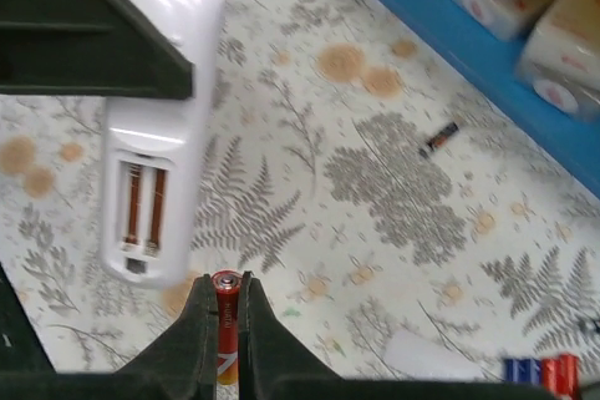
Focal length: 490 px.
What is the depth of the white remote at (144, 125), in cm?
20.3
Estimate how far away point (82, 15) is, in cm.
17.2
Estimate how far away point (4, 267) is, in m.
0.41
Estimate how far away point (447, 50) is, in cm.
39.6
